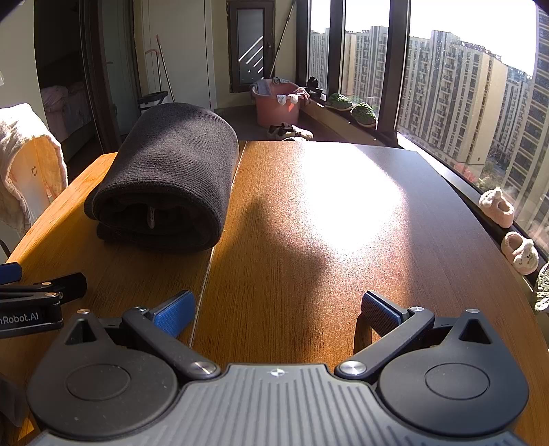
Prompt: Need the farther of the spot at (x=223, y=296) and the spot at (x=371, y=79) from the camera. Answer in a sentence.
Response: Comparing the spot at (x=223, y=296) with the spot at (x=371, y=79), the object at greater depth is the spot at (x=371, y=79).

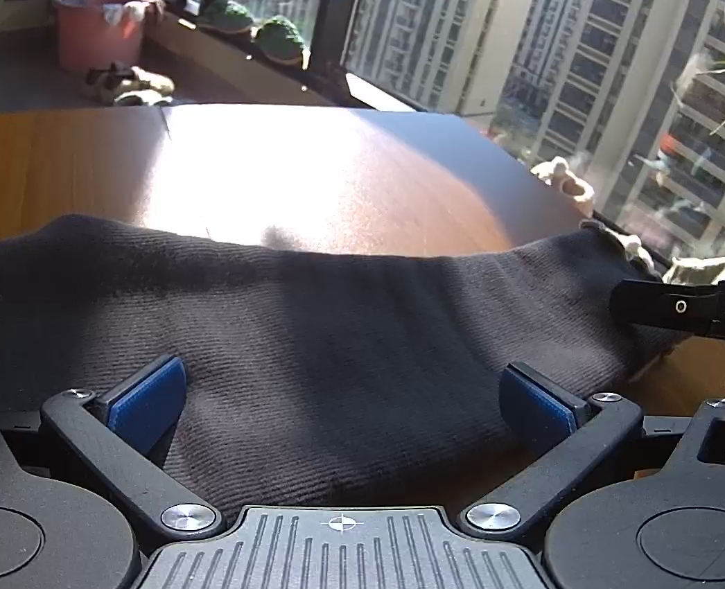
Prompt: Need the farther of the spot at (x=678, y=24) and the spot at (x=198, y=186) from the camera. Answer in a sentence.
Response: Comparing the spot at (x=678, y=24) with the spot at (x=198, y=186), the object at greater depth is the spot at (x=678, y=24).

